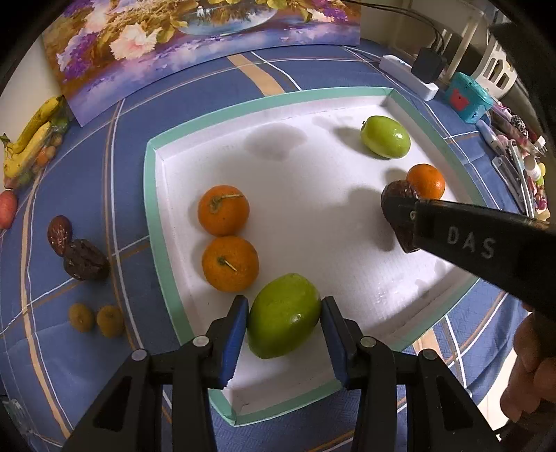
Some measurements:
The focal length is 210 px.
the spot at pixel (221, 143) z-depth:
7.1in
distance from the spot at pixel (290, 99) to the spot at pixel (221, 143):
3.2in
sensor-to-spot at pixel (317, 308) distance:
4.3in
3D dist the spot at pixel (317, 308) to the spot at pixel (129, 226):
6.6in
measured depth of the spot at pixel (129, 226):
6.1in
